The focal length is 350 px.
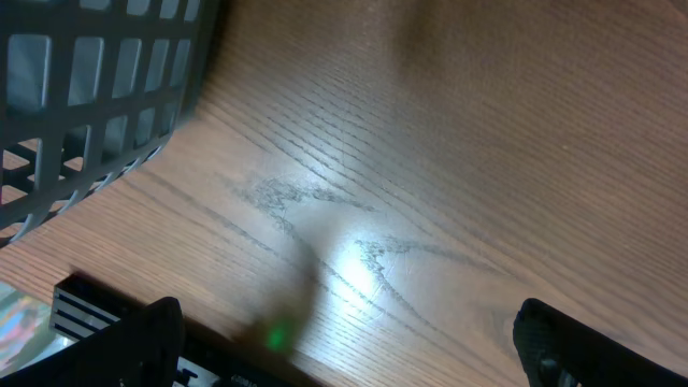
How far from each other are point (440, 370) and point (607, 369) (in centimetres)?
27.3

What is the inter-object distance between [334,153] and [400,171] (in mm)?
48

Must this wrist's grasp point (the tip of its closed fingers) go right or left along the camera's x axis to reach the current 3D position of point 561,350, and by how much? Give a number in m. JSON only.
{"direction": "right", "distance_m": 0.048}

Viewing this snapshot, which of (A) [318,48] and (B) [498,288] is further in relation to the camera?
(B) [498,288]

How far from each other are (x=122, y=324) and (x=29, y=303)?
0.41m

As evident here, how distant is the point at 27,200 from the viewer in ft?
0.41

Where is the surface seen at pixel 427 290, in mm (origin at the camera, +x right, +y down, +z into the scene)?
(64, 77, 278)

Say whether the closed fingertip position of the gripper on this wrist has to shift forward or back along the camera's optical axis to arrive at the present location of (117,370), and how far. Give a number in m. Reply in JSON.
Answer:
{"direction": "back", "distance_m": 0.023}

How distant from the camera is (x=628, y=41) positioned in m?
0.20

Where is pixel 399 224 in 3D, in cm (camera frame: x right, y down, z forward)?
(3.9, 2.2, 26.2)

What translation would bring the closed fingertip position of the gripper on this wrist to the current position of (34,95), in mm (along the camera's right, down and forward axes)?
(-99, -66, 16)

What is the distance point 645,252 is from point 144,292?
412mm

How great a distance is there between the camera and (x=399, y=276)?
27.8cm

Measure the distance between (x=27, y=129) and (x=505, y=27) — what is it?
0.23 m

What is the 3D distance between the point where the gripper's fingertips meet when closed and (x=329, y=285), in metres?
0.20

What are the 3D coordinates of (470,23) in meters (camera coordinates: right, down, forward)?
(0.074, -0.103, 0.209)

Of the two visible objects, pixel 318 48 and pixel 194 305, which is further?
pixel 194 305

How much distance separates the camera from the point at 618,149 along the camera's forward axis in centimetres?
21.9

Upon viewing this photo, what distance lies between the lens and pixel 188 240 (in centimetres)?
29.9

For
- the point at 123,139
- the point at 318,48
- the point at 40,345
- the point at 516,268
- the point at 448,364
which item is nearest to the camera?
the point at 123,139

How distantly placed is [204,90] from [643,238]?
32.2cm

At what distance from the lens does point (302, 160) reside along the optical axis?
0.26 meters

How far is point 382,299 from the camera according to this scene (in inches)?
11.33

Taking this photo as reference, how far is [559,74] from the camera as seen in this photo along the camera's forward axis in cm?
21.0

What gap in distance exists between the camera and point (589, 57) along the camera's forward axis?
204 millimetres

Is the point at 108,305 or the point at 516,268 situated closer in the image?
the point at 516,268

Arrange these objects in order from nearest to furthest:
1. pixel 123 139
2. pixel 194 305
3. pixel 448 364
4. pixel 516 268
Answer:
pixel 123 139 < pixel 516 268 < pixel 448 364 < pixel 194 305
